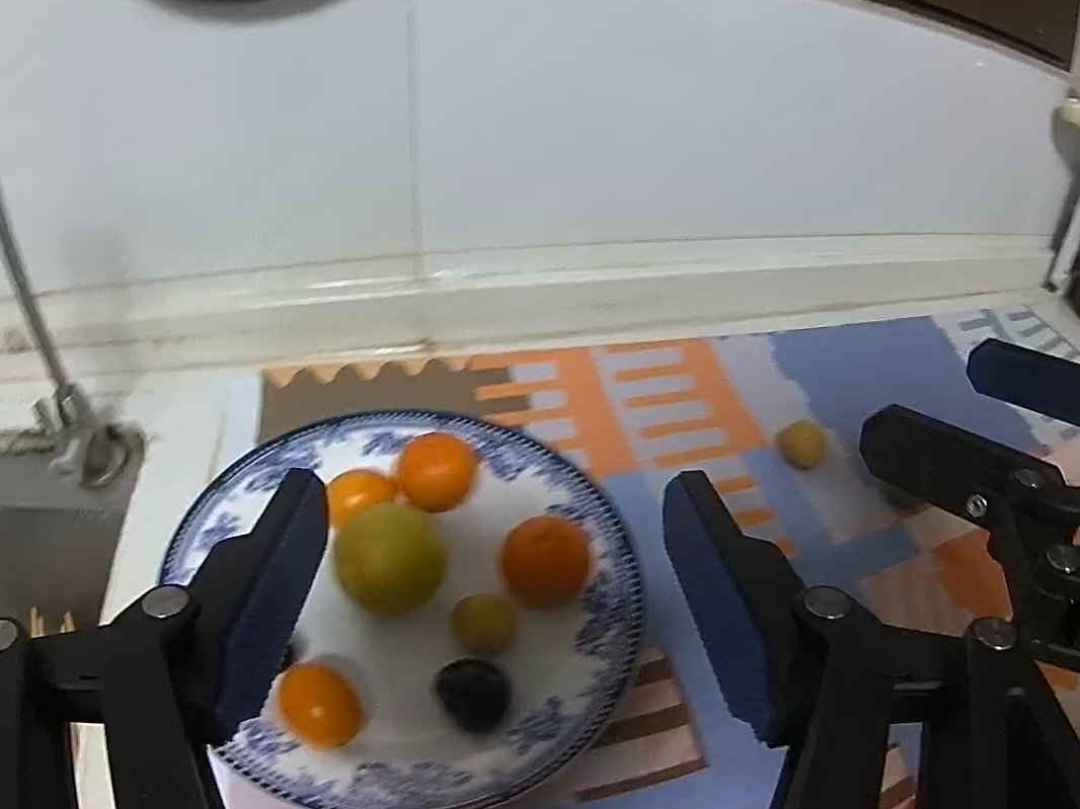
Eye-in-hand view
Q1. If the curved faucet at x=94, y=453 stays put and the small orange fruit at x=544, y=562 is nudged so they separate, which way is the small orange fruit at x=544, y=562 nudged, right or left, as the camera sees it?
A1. right

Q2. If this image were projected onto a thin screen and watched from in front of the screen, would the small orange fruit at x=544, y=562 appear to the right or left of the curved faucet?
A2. right

